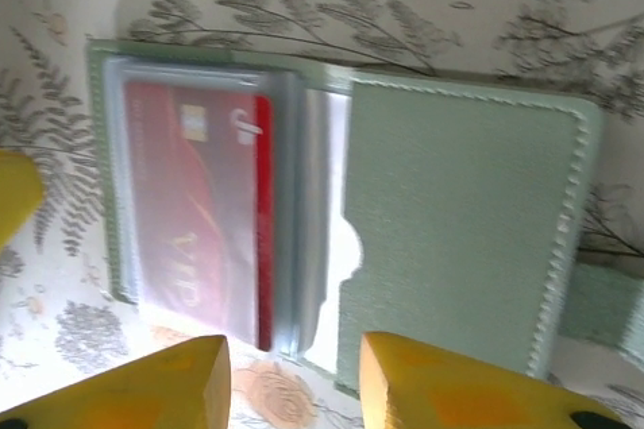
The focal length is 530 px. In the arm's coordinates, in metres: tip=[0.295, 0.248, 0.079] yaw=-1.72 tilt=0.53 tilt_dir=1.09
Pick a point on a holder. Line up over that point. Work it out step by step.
Holder: at (461, 225)
Where the gripper would land: (404, 227)
Offset right in the image ≈ 0.015 m
Offset up in the image ≈ 0.003 m
Image right, in the arm's axes = (cos(yaw), sin(yaw)) = (cos(-1.72), sin(-1.72)) = (-0.149, -0.989)
Image up, in the arm's axes = (-sin(yaw), cos(yaw)) = (0.989, -0.149)
Move = offset right * image right + offset up * image up = 0.015 * (-0.149, -0.989) + 0.003 * (0.989, -0.149) = (0.001, -0.015) m
Target = tip + move = (0.295, 0.248) + (0.001, -0.015) = (0.296, 0.233) m
Length of the move = sqrt(0.001^2 + (-0.015)^2) = 0.015 m
Already lined up (within 0.02 m)? 0.015 < 0.02, so yes
